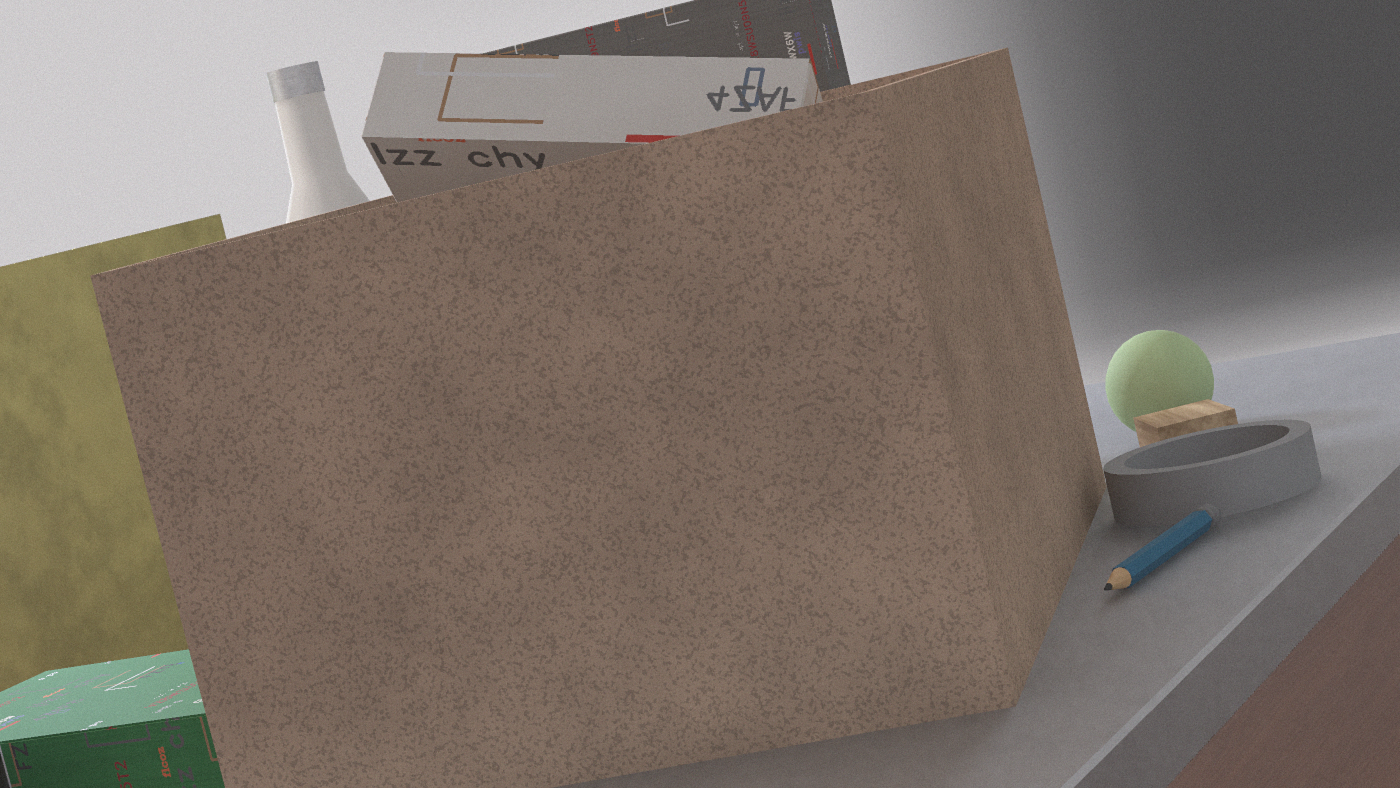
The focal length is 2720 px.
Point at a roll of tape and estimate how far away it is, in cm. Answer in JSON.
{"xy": [1215, 479], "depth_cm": 119.0}
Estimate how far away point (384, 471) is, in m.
0.99
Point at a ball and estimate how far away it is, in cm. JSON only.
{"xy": [1157, 375], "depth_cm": 140.7}
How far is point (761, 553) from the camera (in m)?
0.96
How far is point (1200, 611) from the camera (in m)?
1.02
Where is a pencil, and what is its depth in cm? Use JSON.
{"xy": [1163, 547], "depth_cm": 112.2}
